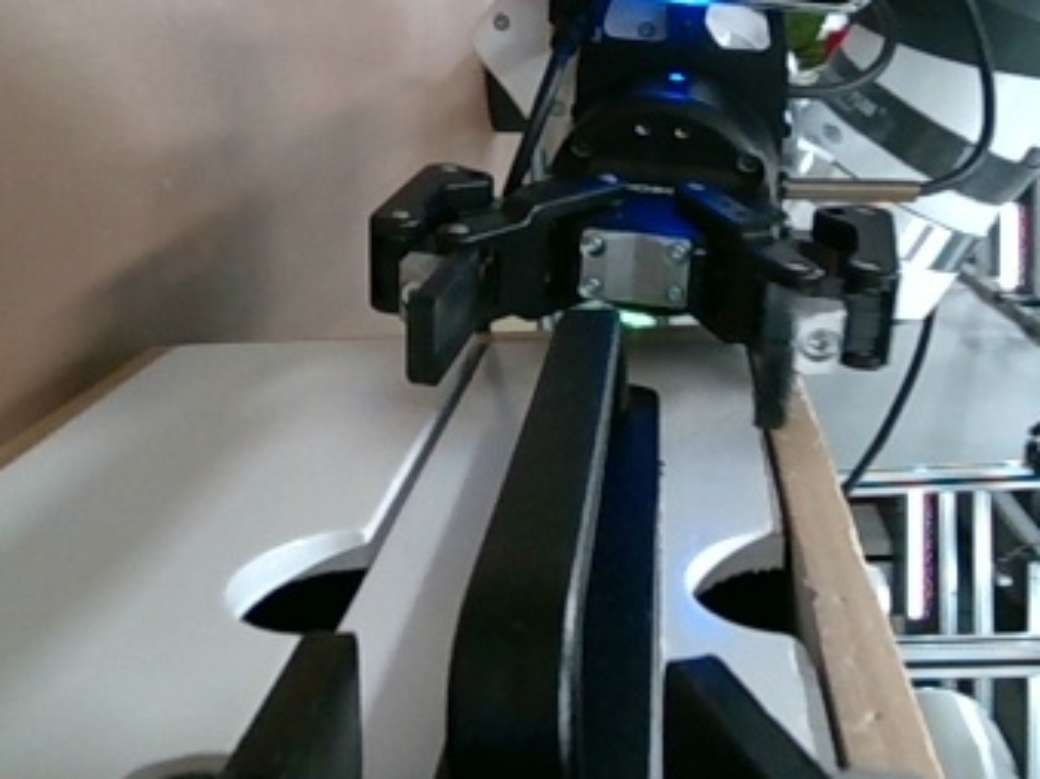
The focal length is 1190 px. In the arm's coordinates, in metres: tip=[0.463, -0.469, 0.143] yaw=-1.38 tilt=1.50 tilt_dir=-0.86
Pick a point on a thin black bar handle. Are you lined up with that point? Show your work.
Thin black bar handle: at (550, 510)
Where the gripper would land, going straight down: (518, 695)
Error right in the picture ≈ -0.017 m (measured parallel to the ground, though from here the point appears right of the landing spot)
Error up in the picture ≈ 0.022 m
Picture right, in the arm's axes = (cos(yaw), sin(yaw)) = (cos(-1.38), sin(-1.38)) = (0.190, -0.982)
Picture up, in the arm's axes = (-sin(yaw), cos(yaw)) = (0.982, 0.190)
Move = error right × picture right + error up × picture up = -0.017 × (0.190, -0.982) + 0.022 × (0.982, 0.190) = (0.018, 0.021) m
Goal = tip + move = (0.463, -0.469) + (0.018, 0.021) = (0.481, -0.448) m
Length of the move = √(0.018² + 0.021²) = 0.028 m
Lined up (within 0.02 m)? 0.028 ≥ 0.02, so no
